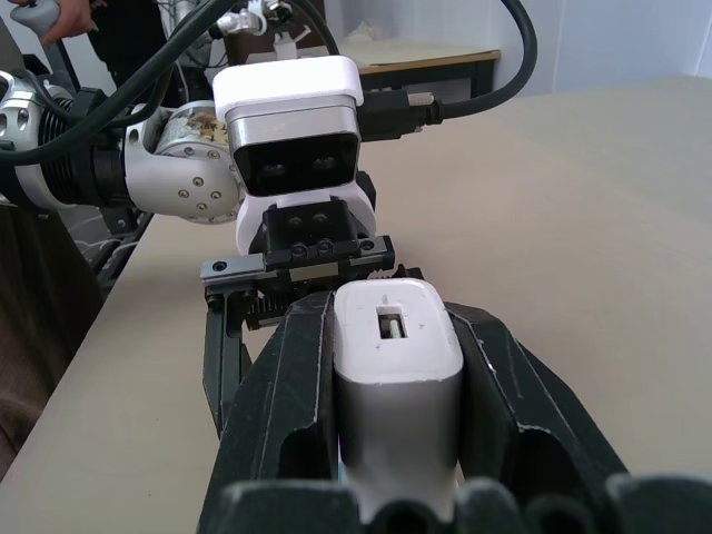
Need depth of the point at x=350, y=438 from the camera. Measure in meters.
about 0.074 m

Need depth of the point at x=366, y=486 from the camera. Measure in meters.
about 0.079 m

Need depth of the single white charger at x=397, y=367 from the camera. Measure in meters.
about 0.071 m

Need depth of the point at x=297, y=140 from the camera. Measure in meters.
about 0.136 m

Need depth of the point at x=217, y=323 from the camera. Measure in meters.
about 0.161 m

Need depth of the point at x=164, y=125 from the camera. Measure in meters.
about 0.252 m

